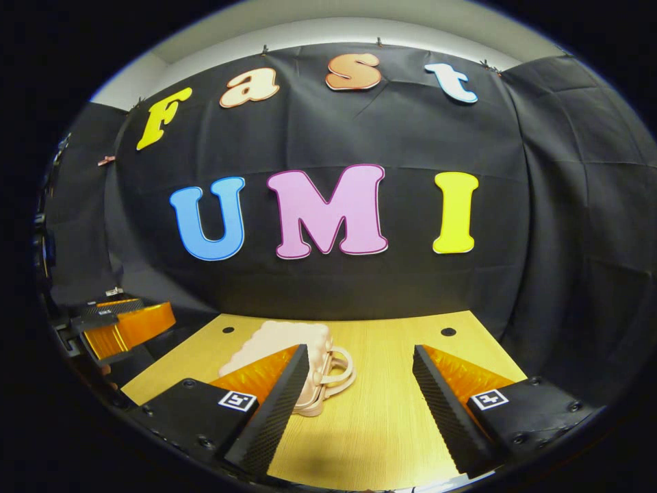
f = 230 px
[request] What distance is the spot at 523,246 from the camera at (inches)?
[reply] around 24.8 in
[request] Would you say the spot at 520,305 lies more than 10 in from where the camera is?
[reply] yes
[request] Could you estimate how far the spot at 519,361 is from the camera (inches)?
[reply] around 22.2 in
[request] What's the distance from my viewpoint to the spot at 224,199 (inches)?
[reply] around 25.8 in
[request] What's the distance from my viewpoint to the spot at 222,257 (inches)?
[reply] around 28.2 in
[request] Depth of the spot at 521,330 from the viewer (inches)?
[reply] around 23.8 in
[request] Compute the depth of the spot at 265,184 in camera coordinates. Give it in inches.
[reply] around 25.6 in
